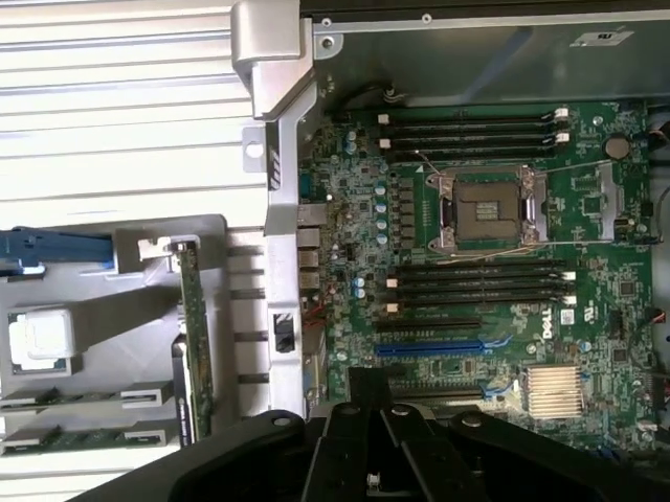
distance from camera to the spot at pixel x=417, y=441, in meters?

0.090 m

what depth is the spot at pixel x=592, y=160 at
I need it in meters.

0.352 m

Of the spot at pixel x=436, y=35 and the spot at pixel x=63, y=255, which one is farther from the camera?

The spot at pixel x=63, y=255

